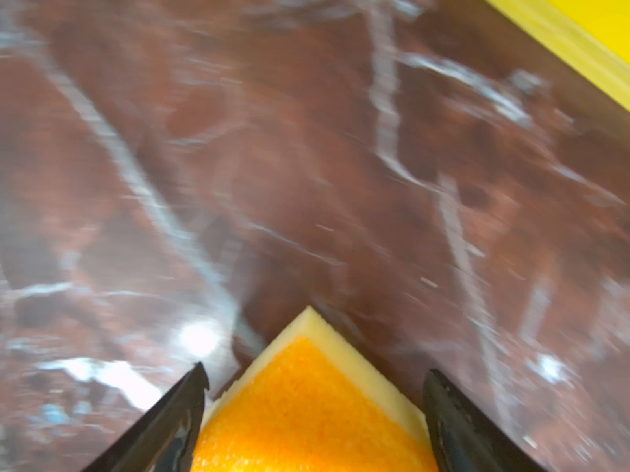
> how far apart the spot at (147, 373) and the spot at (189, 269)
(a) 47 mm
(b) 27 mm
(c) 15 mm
(a)
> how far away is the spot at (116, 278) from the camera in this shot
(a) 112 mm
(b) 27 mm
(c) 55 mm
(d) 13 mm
(a)
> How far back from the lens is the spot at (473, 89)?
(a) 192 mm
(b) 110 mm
(b)
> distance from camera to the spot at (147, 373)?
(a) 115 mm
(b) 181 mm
(a)
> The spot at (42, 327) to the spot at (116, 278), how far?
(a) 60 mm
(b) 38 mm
(b)
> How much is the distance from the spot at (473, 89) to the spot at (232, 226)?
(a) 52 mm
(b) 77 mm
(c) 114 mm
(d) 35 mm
(c)
